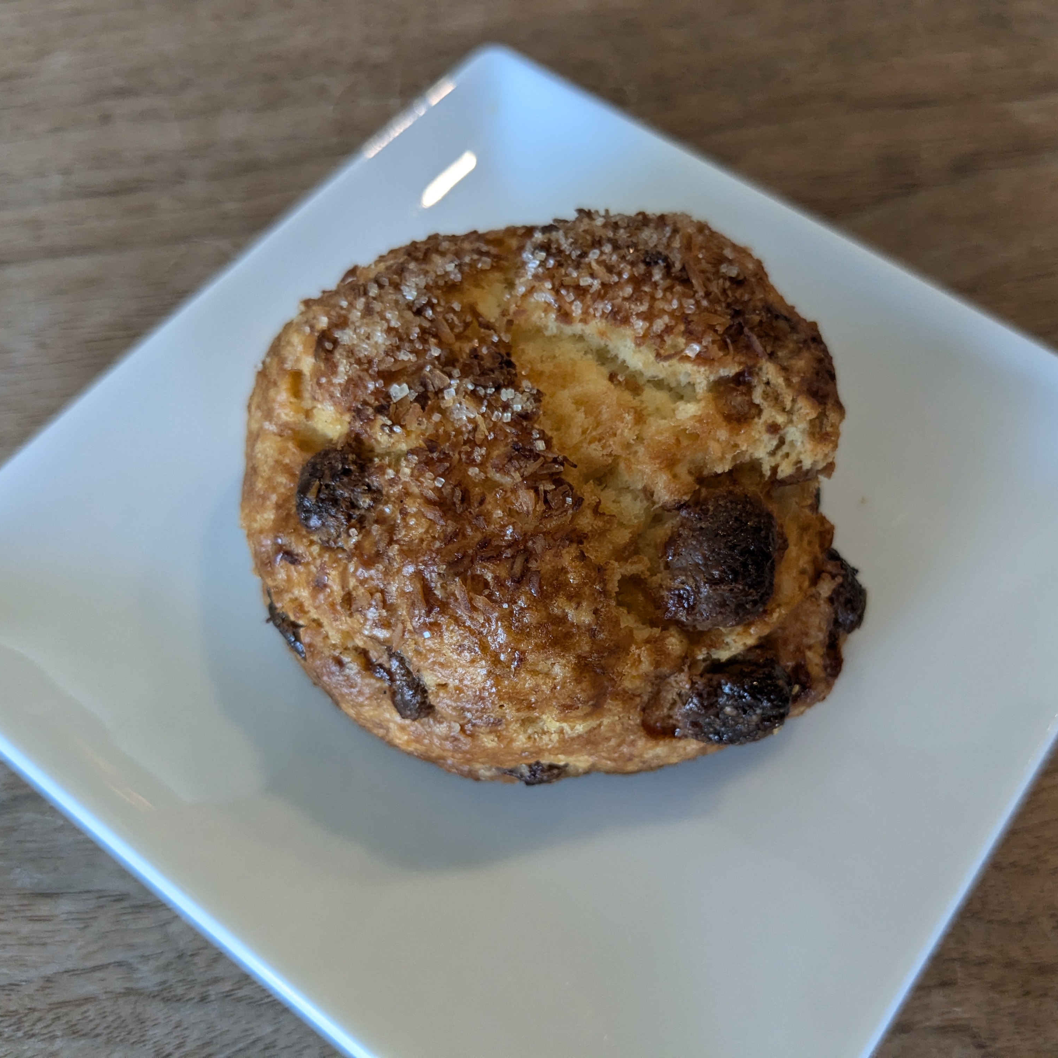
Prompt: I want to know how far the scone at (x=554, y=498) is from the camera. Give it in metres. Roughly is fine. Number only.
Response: 0.17

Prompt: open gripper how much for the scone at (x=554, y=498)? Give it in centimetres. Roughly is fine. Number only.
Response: 8

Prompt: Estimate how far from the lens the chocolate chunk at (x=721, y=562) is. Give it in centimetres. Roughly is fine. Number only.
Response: 17

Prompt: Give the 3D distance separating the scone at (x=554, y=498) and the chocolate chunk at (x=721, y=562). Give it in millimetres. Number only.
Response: 23

